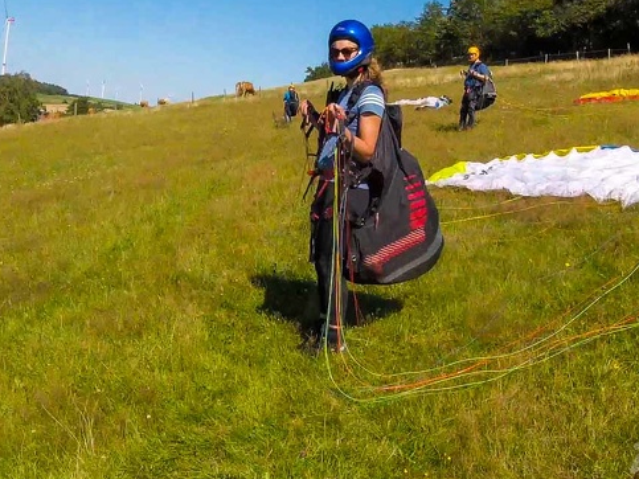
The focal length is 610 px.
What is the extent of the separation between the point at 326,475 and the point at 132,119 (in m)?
33.4

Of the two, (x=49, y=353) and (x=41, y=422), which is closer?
(x=41, y=422)

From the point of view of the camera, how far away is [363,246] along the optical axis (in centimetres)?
419

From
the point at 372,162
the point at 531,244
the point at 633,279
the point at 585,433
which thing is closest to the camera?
the point at 585,433

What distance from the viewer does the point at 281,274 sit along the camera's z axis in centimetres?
681

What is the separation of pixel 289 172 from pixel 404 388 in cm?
893

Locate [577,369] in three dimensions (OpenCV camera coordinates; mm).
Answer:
(1766, 894, 4023)

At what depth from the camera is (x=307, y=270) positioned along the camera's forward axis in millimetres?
6906

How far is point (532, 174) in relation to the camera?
31.3ft

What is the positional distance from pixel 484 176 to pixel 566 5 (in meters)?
60.7

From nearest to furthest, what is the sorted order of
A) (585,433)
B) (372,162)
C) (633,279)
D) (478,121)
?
(585,433) < (372,162) < (633,279) < (478,121)

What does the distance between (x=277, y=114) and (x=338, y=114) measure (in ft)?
80.9

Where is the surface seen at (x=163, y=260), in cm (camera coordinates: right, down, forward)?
(-190, 25, 778)

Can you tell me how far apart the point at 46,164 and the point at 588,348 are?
2071cm

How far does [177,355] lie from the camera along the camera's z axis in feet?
16.6

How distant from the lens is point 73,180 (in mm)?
16364

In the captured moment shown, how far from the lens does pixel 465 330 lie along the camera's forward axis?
491 centimetres

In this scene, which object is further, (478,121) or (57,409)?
(478,121)

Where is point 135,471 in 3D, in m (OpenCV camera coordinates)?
(-1.04, 1.33, 3.69)

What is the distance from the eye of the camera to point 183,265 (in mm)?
7325

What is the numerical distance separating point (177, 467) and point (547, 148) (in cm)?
1058

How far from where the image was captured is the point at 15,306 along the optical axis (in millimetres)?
6683
